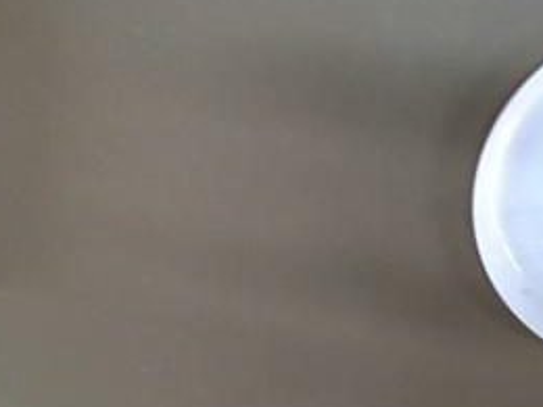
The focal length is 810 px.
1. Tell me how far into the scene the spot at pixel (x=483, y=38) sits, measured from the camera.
41.7 cm
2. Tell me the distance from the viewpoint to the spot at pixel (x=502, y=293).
43.3 cm
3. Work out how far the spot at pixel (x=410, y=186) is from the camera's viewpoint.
44.8 cm
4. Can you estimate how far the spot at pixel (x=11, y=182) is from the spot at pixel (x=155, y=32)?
14.2 cm
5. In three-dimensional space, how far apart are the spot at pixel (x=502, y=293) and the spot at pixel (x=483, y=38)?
13.4 cm
